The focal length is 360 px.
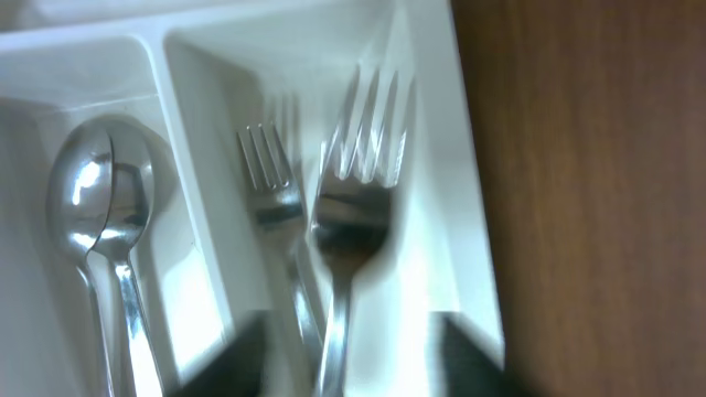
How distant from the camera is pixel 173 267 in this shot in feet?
0.617

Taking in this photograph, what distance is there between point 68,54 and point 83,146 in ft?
0.163

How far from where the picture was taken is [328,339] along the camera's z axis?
0.203m

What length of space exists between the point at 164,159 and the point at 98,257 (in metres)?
0.057

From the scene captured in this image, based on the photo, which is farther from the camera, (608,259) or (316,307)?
(608,259)

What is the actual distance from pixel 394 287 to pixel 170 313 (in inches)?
4.87

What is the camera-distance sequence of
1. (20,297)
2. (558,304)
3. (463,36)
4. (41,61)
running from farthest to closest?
1. (558,304)
2. (463,36)
3. (20,297)
4. (41,61)

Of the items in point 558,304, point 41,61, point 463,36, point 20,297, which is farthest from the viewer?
point 558,304

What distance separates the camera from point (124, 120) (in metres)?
0.178

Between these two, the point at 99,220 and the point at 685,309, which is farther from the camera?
the point at 685,309

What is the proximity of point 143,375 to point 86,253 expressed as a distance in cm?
7.1

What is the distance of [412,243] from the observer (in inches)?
7.76

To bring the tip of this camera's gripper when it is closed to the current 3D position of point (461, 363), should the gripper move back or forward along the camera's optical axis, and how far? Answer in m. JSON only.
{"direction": "back", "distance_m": 0.029}

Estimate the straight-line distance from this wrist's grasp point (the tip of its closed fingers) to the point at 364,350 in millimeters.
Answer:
126

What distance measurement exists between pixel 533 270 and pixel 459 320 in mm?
90

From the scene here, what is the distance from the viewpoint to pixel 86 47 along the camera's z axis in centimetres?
13.8

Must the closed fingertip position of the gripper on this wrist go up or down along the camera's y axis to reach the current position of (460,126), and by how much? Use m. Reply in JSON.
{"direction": "up", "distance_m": 0.067}

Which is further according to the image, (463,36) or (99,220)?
(463,36)

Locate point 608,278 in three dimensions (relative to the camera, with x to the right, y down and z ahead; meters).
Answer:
(0.175, 0.055, 0.240)

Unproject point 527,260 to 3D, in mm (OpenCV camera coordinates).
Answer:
(114, 41, 228)

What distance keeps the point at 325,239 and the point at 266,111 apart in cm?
7.6

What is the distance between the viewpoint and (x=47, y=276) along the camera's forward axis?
175mm

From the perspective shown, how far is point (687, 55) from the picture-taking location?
0.791ft

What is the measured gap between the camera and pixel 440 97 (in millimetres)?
160

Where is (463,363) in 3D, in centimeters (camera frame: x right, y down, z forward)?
(2.1, 3.0, 6.5)

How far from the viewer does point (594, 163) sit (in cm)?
23.3

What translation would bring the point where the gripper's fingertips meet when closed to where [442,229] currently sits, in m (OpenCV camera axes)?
(0.043, -0.020, 0.070)
